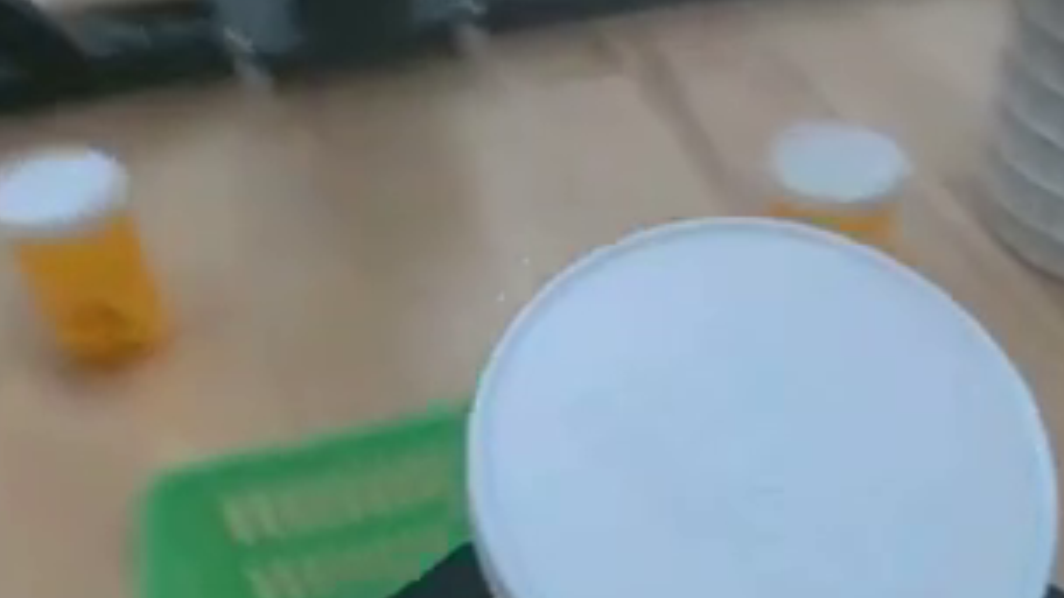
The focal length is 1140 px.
Should the bottle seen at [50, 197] be moved right or left so that it lands in the horizontal middle of the photo?
=> right
To bring the green basket seen at [292, 533] to the white cap seen at [768, 494], is the motion to the right or to the left in the image?
=> right
From the green basket seen at [292, 533], is the bottle down or up in the frame?
=> up
Does the bottle come in wider than 57 mm? Reply YES or NO.
=> NO
